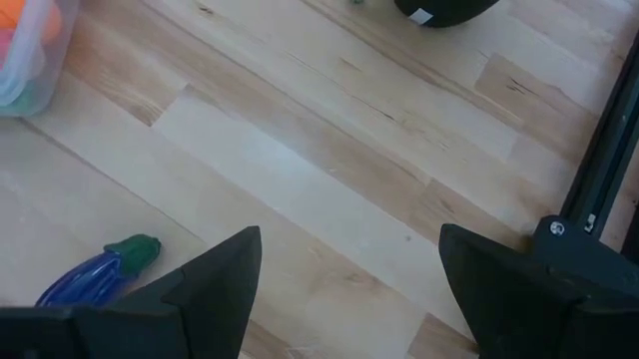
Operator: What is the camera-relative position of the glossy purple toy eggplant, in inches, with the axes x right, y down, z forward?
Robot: [-5.1, 2.3, 7.2]
